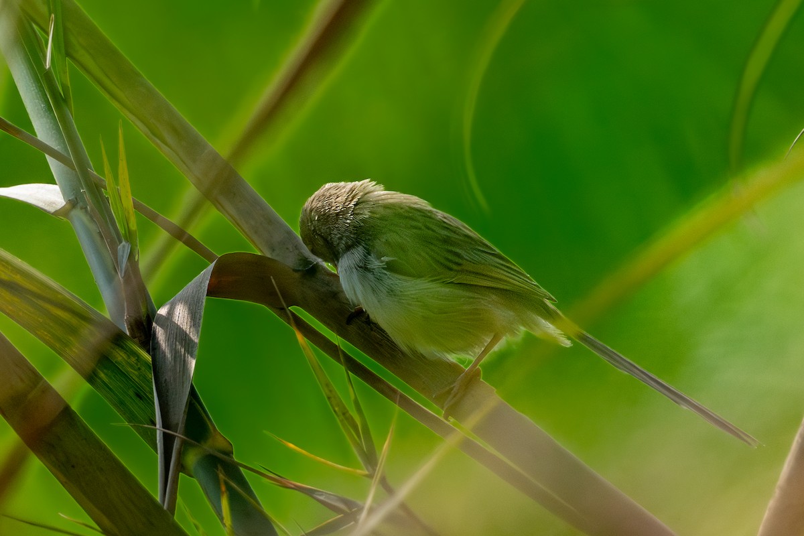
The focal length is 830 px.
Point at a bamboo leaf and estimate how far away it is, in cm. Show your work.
Position in the image: (175, 376)
Opposite edges: (163, 504), (209, 265)
Span in the image = √((209 − 163)² + (504 − 265)²) = 243 px
Physical span ≈ 5.3 cm
Depth = focal length × physical span / span in the image = 830 × 5.3 / 243 = 18.1 cm
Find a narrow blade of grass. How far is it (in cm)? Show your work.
Position in the image: (334, 400)
Opposite edges: (273, 281), (373, 471)
Span in the image = √((373 − 273)² + (471 − 281)²) = 215 px
Physical span ≈ 4.7 cm
Depth = focal length × physical span / span in the image = 830 × 4.7 / 215 = 18.1 cm
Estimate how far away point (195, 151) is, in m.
0.237
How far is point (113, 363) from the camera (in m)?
0.188
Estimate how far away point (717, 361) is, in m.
0.267
